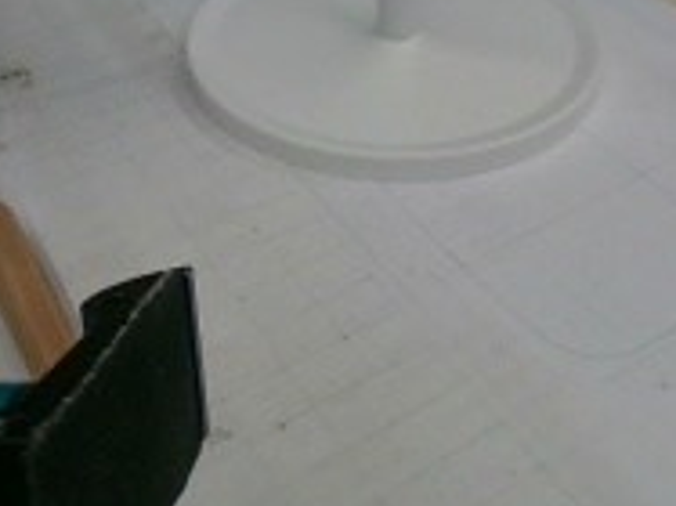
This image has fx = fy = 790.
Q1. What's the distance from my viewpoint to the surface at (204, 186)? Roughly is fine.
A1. It's about 34 centimetres away.

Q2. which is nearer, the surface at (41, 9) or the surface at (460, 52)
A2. It looks like the surface at (460, 52) is nearer.

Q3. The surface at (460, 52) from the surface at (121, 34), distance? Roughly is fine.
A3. About 18 centimetres.

